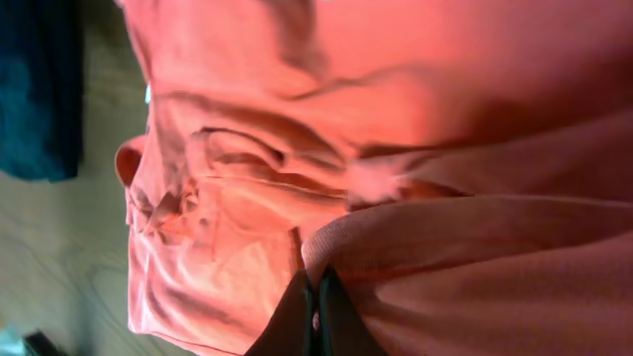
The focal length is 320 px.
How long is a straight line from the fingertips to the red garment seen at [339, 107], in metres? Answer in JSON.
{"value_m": 0.102}
